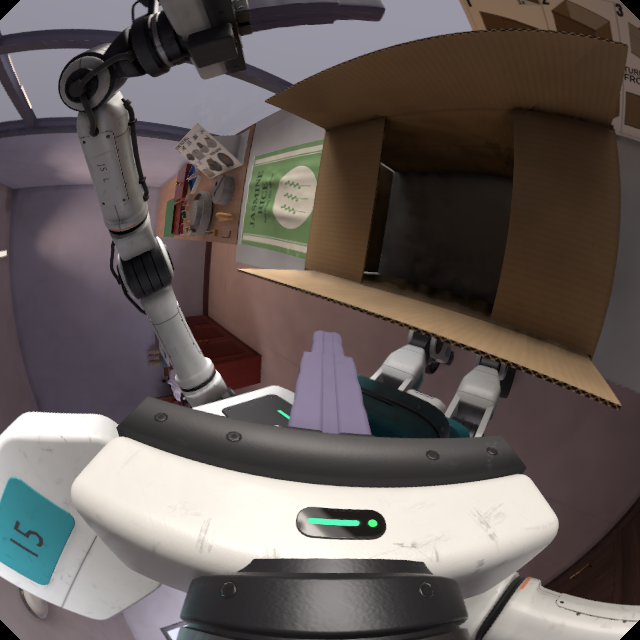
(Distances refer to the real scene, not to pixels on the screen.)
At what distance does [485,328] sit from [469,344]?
0.080m

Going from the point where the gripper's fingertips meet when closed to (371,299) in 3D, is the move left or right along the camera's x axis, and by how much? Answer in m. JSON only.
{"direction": "right", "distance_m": 0.048}

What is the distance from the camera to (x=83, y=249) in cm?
203.3

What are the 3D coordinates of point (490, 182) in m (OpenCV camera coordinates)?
(0.342, -0.275, 0.402)

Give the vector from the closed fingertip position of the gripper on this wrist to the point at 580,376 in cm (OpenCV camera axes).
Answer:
(18.0, 2.0, -8.8)

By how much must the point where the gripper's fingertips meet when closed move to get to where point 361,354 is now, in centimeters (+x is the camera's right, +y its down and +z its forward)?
(26.0, 20.0, 145.6)

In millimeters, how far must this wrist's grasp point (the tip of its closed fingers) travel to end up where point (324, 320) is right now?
1660

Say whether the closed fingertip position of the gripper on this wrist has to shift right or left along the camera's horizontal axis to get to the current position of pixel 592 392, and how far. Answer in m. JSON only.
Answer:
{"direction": "right", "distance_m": 0.162}

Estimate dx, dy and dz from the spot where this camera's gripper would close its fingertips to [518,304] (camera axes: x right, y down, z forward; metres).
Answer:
(0.203, -0.037, 0.015)

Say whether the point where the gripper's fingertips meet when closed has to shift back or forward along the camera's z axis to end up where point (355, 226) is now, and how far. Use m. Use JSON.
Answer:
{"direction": "forward", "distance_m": 0.156}

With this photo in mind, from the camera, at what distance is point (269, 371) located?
245.4 centimetres

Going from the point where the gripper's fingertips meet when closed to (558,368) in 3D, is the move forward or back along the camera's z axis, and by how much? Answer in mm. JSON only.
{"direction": "back", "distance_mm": 76}

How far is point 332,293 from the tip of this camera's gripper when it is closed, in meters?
0.075

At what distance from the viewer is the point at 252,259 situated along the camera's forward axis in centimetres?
102.6

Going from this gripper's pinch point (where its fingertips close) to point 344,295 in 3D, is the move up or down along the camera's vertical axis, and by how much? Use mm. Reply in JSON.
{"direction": "up", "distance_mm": 45}

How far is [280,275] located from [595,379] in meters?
0.360

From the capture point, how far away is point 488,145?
0.288 metres

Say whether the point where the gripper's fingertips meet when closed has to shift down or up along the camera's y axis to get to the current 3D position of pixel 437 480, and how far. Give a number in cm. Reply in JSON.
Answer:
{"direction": "down", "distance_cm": 2.3}

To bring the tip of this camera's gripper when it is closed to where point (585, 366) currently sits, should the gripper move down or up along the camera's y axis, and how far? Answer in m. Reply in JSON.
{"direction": "down", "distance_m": 0.019}
